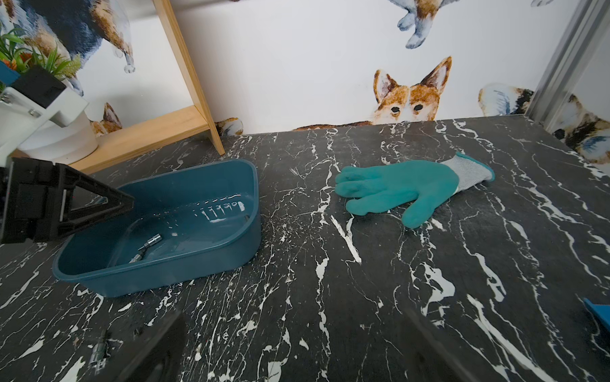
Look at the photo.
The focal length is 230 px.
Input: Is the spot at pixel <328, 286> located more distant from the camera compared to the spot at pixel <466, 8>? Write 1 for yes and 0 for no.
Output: 0
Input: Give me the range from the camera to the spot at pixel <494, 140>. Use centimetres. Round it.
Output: 42 cm.
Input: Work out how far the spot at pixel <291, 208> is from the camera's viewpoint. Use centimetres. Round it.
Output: 36 cm.
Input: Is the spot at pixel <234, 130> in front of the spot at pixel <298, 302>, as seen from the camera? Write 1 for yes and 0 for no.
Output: 0
